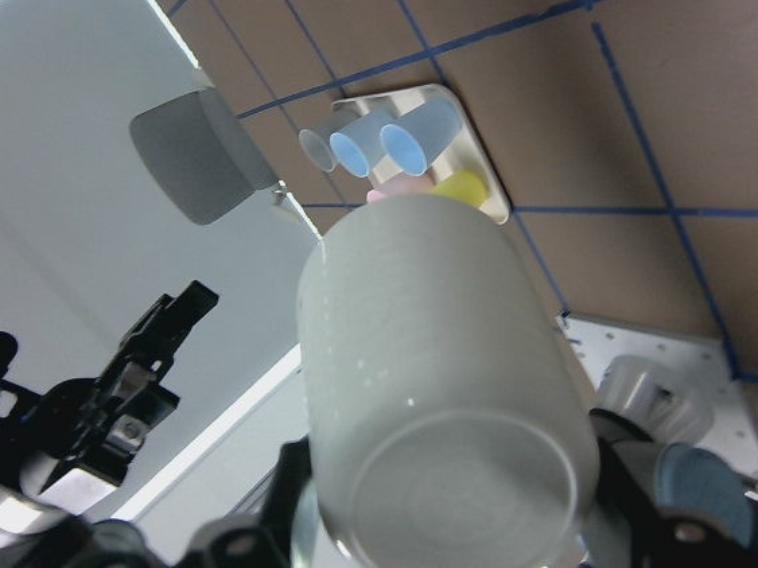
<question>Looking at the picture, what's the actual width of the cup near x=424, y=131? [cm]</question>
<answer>6.3 centimetres.</answer>
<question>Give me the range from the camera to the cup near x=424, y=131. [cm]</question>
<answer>76.4 centimetres.</answer>
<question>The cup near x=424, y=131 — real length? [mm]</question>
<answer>103 millimetres.</answer>
